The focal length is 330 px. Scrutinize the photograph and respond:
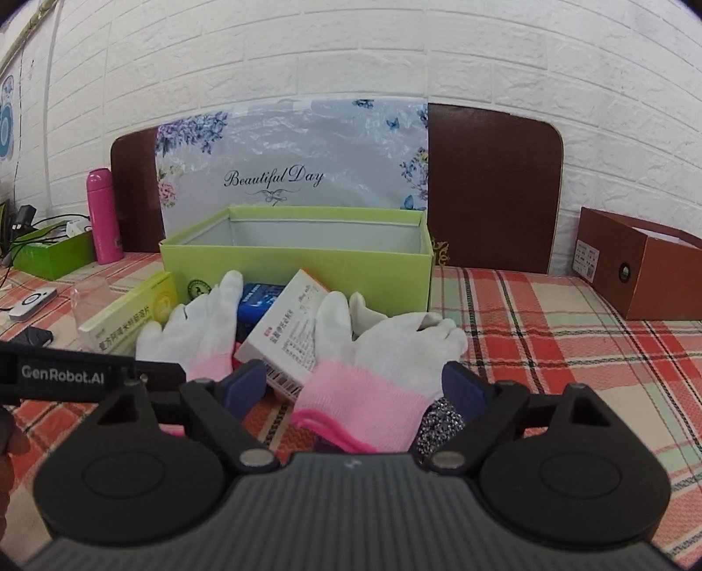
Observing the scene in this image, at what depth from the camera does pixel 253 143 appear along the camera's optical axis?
46.9 cm

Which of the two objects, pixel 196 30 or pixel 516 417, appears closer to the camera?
pixel 516 417

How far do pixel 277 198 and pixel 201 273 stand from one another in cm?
23.1

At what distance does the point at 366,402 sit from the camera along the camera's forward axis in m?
0.177

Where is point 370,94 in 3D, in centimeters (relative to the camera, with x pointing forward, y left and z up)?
(43.4, -2.8, 29.0)

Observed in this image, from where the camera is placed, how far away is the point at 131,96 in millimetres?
485

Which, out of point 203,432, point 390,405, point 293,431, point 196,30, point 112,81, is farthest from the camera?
point 112,81

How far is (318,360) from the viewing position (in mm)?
206

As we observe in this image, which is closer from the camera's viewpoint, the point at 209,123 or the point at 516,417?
the point at 516,417

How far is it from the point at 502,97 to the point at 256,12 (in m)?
0.432

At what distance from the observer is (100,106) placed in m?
0.500

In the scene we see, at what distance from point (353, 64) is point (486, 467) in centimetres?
52.5

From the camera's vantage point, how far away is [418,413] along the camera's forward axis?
0.578 feet

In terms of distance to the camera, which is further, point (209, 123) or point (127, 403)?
point (209, 123)

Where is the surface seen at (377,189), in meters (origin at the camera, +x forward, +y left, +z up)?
(0.466, -0.038, 0.141)

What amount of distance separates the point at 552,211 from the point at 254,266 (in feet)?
1.410

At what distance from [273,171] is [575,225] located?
504 mm

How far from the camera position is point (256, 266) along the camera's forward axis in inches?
11.56

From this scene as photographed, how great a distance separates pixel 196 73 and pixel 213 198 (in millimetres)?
249

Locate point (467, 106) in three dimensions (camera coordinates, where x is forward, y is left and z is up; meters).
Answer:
(0.415, -0.172, 0.269)

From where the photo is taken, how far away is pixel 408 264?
27.1 centimetres

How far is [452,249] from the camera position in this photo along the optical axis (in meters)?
0.481

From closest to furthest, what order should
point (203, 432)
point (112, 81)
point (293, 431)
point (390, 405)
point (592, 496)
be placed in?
1. point (592, 496)
2. point (203, 432)
3. point (390, 405)
4. point (293, 431)
5. point (112, 81)
